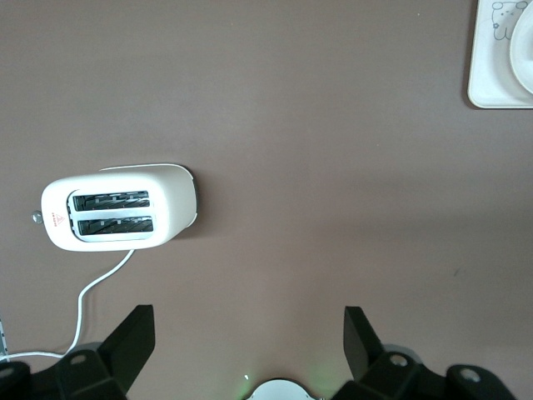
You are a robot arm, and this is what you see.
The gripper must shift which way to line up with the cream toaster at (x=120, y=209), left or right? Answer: left
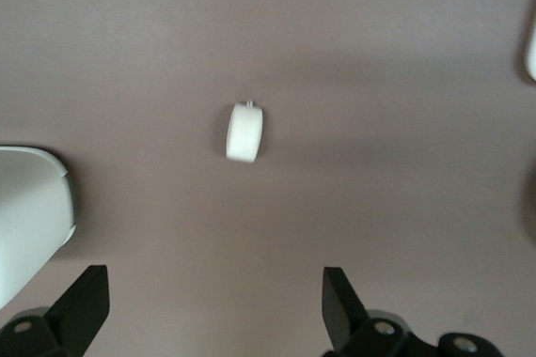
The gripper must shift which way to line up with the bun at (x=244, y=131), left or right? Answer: right
